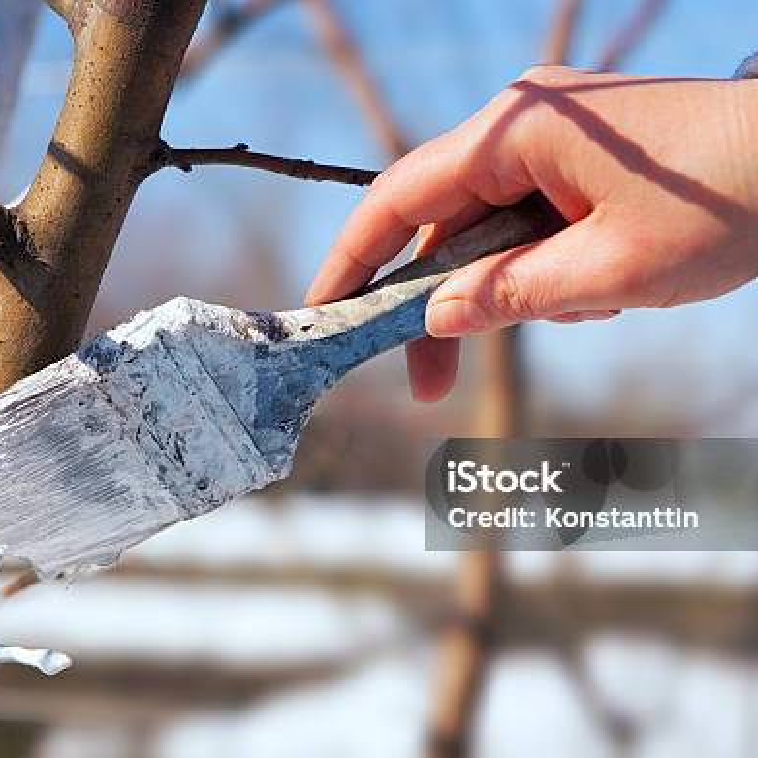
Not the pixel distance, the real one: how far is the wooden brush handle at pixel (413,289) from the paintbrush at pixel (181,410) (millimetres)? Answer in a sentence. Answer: The direct distance between the wooden brush handle at pixel (413,289) and the paintbrush at pixel (181,410) works out to 88 mm.
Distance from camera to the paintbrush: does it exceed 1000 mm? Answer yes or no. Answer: No
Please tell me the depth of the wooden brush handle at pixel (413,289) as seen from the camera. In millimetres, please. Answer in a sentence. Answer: The distance between the lens and the wooden brush handle at pixel (413,289) is 569 mm.
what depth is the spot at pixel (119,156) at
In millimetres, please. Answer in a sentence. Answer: The distance between the camera and the spot at pixel (119,156) comes out to 568 mm.
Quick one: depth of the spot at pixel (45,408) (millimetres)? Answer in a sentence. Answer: Looking through the camera, the spot at pixel (45,408) is about 539 mm away.
